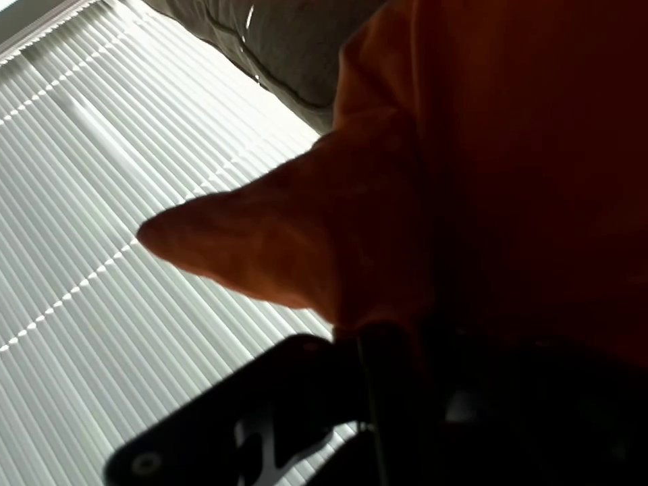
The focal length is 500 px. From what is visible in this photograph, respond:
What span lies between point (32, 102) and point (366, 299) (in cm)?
128.9

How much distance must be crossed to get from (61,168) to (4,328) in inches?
13.97

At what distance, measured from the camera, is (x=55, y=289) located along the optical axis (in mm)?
953

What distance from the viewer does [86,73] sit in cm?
116.9

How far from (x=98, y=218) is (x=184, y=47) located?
0.452m

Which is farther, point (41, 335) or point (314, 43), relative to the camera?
point (41, 335)

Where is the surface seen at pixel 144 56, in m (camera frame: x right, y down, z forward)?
(-0.423, -0.441, 1.158)

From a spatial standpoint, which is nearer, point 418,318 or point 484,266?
point 418,318

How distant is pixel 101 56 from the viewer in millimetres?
1182

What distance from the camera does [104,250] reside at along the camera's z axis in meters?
0.967

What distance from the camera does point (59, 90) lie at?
1161mm

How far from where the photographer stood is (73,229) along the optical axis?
39.25 inches

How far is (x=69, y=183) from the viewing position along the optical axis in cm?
104.5

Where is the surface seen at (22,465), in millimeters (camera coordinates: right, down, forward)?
(-524, 387, 843)

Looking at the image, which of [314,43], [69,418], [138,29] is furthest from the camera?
[138,29]

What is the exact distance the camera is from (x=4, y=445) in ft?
2.821

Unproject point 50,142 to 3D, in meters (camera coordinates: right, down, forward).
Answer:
(-0.617, -0.226, 1.099)

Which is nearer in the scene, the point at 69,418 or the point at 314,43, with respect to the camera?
the point at 314,43

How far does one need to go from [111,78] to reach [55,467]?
2.736 ft

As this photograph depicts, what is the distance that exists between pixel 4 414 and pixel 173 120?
2.156 feet

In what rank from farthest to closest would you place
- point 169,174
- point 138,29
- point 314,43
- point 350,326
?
point 138,29
point 169,174
point 314,43
point 350,326

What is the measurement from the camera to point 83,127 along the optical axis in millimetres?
1101

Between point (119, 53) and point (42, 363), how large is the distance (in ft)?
2.404
